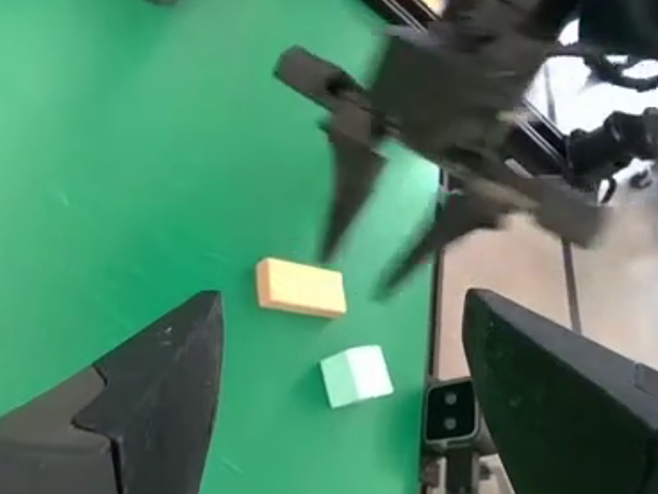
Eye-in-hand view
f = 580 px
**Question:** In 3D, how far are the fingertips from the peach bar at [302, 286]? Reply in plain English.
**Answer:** The gap between the jaw tips and the peach bar at [302, 286] is about 262 mm.

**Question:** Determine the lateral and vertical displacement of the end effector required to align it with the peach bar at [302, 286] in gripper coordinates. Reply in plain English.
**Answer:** To line the gripper up with the peach bar at [302, 286] in its own frame, it should move 3 mm left and 111 mm down.

